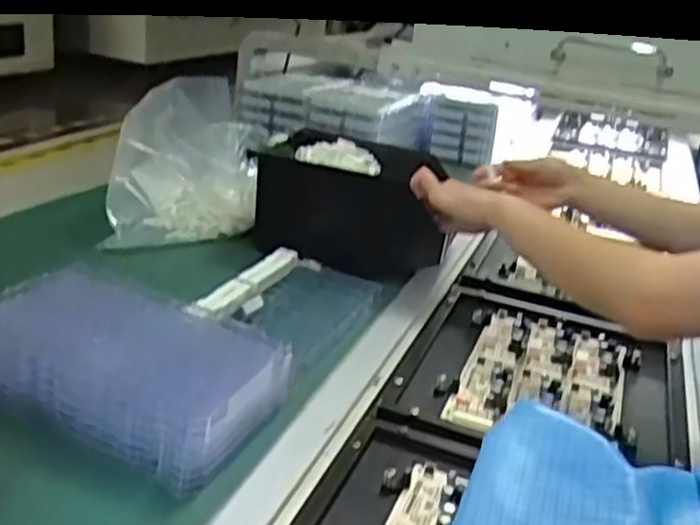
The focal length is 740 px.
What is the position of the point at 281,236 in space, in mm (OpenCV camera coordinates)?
(-78, -30, 852)

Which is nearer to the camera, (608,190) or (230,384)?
(230,384)

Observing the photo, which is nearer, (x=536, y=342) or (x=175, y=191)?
(x=536, y=342)

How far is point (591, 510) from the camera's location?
0.287 metres

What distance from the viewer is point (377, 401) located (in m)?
0.601

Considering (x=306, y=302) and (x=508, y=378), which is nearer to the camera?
(x=508, y=378)

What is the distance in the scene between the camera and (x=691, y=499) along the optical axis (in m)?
0.302

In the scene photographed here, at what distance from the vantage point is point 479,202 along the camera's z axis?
74.0 cm

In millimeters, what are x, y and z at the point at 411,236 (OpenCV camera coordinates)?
(67, -28, 809)

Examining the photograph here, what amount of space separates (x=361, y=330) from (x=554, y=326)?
7.90 inches

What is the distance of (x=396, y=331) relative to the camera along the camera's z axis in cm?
75.8

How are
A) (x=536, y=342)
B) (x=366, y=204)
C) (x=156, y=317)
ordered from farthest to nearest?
(x=366, y=204) > (x=536, y=342) > (x=156, y=317)

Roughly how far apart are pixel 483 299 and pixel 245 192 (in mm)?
295

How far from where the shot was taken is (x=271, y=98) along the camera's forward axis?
1.160 metres

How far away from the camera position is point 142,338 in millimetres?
542

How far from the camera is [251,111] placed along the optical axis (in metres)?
1.173

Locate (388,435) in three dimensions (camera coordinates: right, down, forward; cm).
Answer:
(2.9, 12.9, 55.6)

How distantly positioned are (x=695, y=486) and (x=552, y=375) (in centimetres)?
36.2

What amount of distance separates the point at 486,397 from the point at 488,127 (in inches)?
27.96

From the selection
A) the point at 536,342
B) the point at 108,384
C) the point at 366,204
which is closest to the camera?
the point at 108,384

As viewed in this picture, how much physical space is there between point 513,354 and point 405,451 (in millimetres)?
190

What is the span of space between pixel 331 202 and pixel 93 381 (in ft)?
1.272

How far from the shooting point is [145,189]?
36.05 inches
